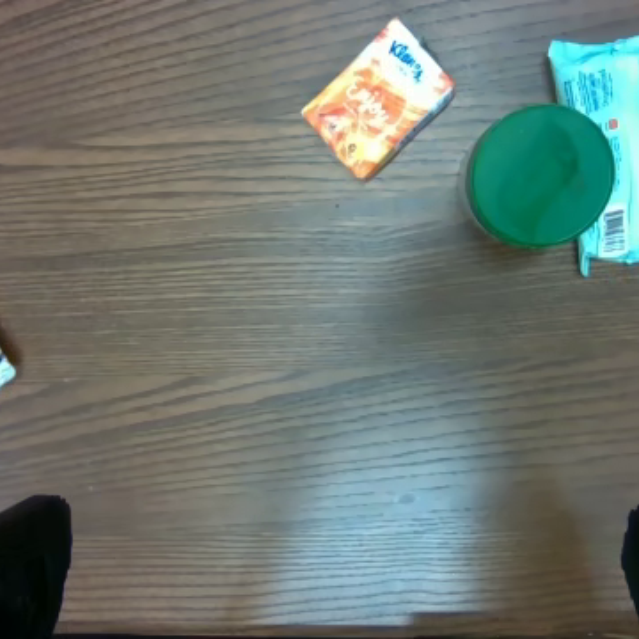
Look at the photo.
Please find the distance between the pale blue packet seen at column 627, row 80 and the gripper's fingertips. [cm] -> Around 29.8 cm to the pale blue packet seen at column 627, row 80.
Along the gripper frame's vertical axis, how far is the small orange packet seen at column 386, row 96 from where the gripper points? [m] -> The up/down move of the end effector in its own frame that lines it up with the small orange packet seen at column 386, row 96 is 0.050 m up.
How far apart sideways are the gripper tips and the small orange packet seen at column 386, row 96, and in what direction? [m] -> 0.017 m to the right, roughly.
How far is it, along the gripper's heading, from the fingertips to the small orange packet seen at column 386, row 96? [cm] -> Still 27.0 cm.
